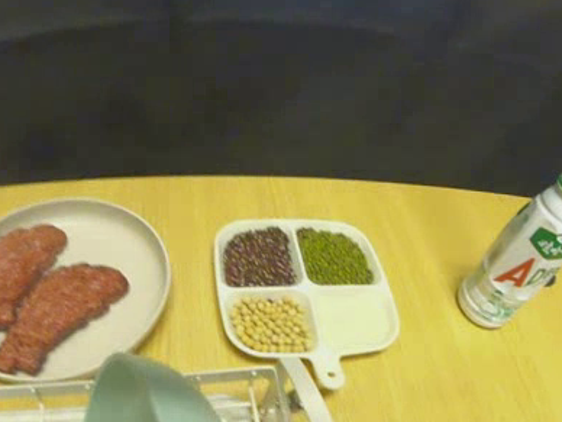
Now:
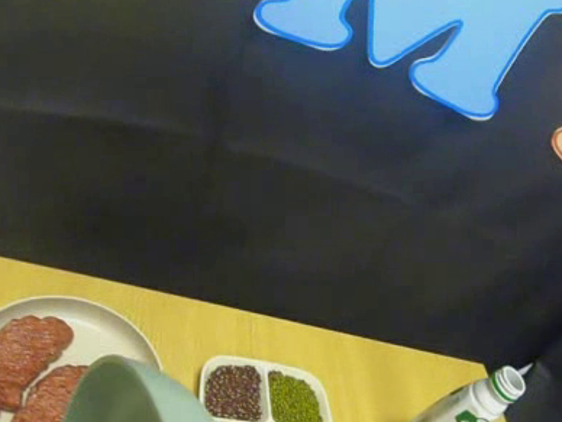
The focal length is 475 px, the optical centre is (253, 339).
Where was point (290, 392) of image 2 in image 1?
[327, 248]
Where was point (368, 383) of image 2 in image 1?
[423, 227]
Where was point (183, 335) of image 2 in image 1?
[191, 212]
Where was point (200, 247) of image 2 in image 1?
[196, 127]
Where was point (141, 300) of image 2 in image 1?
[138, 188]
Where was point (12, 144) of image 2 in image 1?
out of view
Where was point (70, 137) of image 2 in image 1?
[17, 52]
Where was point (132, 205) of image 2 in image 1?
[107, 100]
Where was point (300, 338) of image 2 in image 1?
[330, 192]
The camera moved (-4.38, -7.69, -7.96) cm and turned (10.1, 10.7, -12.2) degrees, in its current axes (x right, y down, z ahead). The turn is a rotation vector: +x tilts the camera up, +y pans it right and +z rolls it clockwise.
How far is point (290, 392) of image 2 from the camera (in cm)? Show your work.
Same point in image 1: (327, 248)
Lens distortion: too large to triangulate
Depth by eye: about 54.3 cm
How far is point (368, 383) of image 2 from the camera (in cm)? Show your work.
Same point in image 1: (423, 227)
Lens distortion: too large to triangulate
Depth by eye: about 63.2 cm
